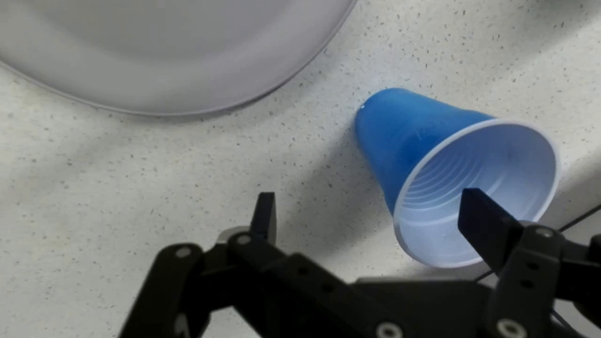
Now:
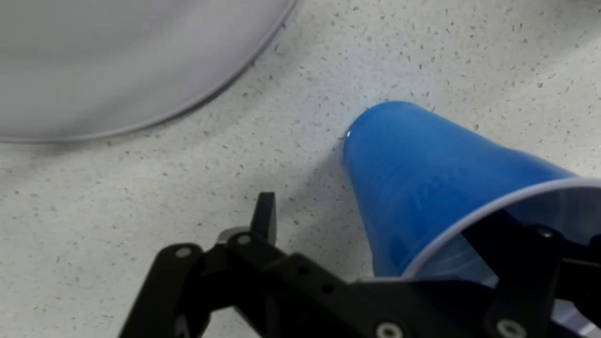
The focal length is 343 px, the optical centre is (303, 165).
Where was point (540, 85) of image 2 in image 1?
[513, 80]
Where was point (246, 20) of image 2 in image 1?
[309, 31]
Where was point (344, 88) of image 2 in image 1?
[371, 81]
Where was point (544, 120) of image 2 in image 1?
[517, 107]
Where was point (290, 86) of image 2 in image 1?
[333, 78]
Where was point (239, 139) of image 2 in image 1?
[293, 118]
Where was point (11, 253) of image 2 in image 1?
[119, 205]
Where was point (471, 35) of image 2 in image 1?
[463, 43]
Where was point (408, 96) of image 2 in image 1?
[417, 87]
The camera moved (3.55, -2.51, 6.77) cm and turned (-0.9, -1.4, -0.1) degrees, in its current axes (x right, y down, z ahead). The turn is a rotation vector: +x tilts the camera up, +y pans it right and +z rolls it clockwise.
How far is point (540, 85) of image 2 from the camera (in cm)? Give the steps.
Same point in image 1: (513, 80)
Lens distortion: small
With the camera's turn undone = (513, 80) rotated by (0.9, 1.4, 0.1) degrees = (526, 73)
Disparity in x = 526 - 540 = -14 px
Pixels from centre = 526 - 303 = 223 px
Depth = (focal length × move right - pixels from centre × move ahead) / disparity = (343 × 3.55 - 223 × 6.77) / (-14) = (1217.65 - 1509.71) / (-14) = -292.06 / (-14) = 20.9 cm
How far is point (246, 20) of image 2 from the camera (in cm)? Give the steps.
Same point in image 1: (309, 31)
Lens distortion: small
With the camera's turn undone = (309, 31) rotated by (0.9, 1.4, 0.1) degrees = (318, 25)
Disparity in x = 318 - 246 = 72 px
Pixels from centre = 318 - 303 = 15 px
Depth = (focal length × move right - pixels from centre × move ahead) / disparity = (343 × 3.55 - 15 × 6.77) / 72 = (1217.65 - 101.55) / 72 = 1116.1 / 72 = 15.5 cm
